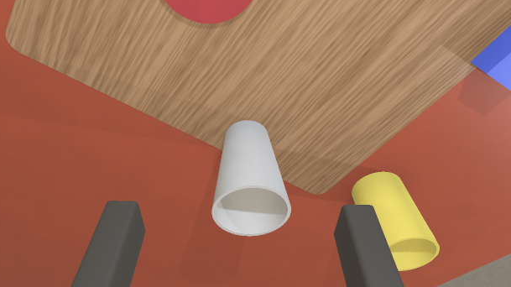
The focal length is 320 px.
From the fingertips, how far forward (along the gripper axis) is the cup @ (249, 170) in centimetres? 12.8 cm
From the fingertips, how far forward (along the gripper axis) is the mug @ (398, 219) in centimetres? 14.8 cm
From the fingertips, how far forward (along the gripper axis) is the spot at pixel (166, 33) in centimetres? 21.0 cm
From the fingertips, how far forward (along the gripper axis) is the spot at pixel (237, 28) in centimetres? 21.3 cm
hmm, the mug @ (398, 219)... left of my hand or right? Right
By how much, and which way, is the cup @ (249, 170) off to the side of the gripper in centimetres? Right: 0.6 cm
